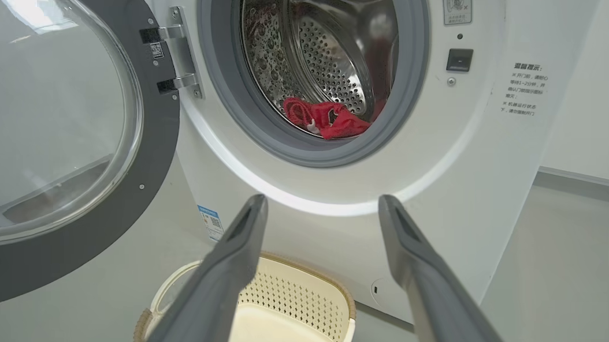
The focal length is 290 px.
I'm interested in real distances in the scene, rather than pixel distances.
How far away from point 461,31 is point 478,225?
20.4cm

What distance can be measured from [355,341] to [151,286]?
1.397 feet

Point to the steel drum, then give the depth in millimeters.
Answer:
(335, 56), 664 millimeters

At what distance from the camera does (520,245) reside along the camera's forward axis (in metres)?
0.613

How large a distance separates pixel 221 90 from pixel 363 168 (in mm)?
240

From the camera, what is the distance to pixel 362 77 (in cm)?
65.7

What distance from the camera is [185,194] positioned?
2.875 ft

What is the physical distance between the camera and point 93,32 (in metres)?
0.331

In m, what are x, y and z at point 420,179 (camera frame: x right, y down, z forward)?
(0.138, 0.010, 0.332)

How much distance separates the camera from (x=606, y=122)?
0.633 m

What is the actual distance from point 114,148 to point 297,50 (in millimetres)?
473

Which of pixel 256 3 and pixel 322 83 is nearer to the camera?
pixel 256 3

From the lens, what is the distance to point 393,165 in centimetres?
34.5

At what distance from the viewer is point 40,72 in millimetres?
305

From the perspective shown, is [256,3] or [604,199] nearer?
[256,3]

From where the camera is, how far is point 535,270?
0.552 metres

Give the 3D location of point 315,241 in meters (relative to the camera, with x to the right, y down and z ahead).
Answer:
(0.019, 0.117, 0.465)

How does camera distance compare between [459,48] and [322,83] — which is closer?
[459,48]
